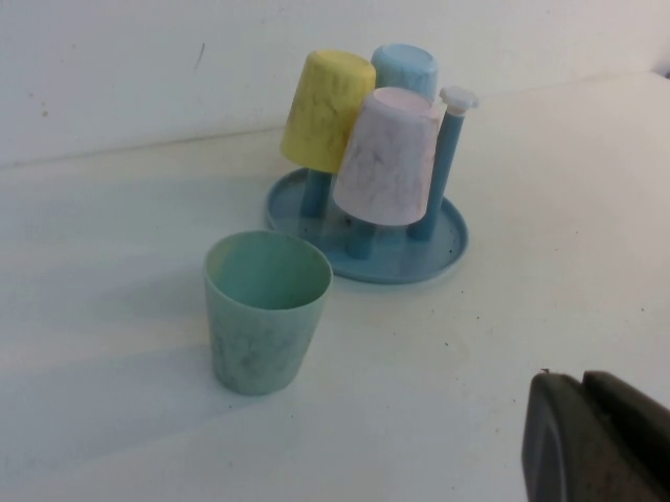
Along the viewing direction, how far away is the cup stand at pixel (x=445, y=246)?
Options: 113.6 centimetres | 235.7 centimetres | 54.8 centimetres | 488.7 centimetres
54.8 centimetres
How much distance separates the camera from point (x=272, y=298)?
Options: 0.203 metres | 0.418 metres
0.418 metres
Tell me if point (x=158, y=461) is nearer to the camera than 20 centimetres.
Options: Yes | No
No
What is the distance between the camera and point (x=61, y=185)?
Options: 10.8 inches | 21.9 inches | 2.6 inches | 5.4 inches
21.9 inches
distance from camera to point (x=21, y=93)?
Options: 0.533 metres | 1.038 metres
0.533 metres
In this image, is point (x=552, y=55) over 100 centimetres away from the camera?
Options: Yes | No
No
